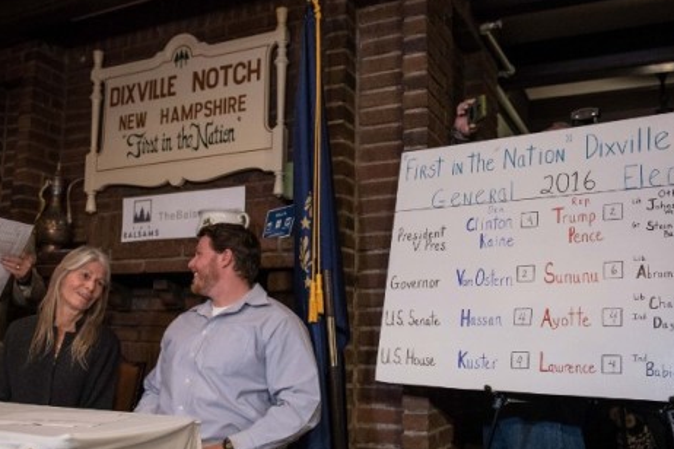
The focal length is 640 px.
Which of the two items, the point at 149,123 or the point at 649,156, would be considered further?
the point at 149,123

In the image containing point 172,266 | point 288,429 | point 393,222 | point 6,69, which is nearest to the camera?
point 288,429

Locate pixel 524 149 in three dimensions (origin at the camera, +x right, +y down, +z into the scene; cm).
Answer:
(66, -26, 223)

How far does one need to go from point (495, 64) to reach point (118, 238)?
219cm

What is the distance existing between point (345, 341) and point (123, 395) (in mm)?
904

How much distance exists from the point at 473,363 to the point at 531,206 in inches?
22.2

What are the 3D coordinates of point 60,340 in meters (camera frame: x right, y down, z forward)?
(-0.91, 0.38, 2.15)

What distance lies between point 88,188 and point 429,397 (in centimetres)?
203

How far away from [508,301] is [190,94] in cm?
184

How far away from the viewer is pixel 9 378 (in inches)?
84.0

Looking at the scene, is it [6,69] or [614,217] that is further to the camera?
[6,69]

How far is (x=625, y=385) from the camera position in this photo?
184 centimetres

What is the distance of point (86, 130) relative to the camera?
345 centimetres

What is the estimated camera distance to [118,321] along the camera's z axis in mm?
3271

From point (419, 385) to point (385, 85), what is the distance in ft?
3.96

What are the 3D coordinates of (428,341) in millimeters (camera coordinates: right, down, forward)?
(316, 406, 2215)

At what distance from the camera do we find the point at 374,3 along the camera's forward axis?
271 centimetres

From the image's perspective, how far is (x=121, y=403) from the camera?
2516mm

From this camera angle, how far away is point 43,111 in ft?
11.3

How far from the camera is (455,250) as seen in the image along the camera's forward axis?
7.44ft

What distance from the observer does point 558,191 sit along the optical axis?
6.98 feet

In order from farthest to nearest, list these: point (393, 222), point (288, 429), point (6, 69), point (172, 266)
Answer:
point (6, 69), point (172, 266), point (393, 222), point (288, 429)

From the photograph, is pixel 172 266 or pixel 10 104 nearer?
pixel 172 266
